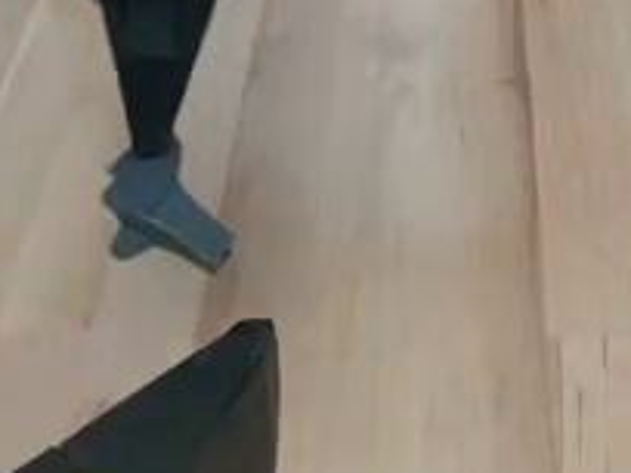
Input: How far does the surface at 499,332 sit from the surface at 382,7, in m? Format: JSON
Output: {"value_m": 0.208}
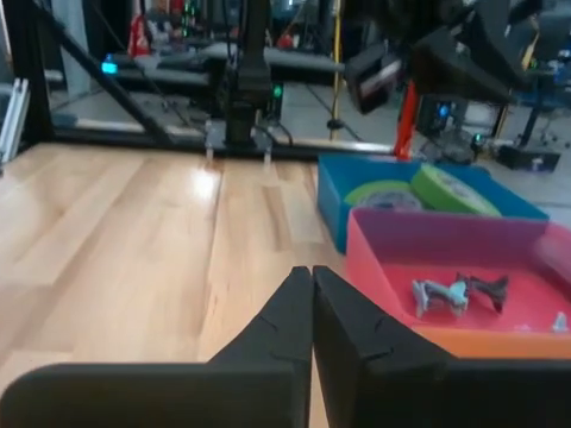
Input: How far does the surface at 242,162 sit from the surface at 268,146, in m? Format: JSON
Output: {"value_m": 0.064}
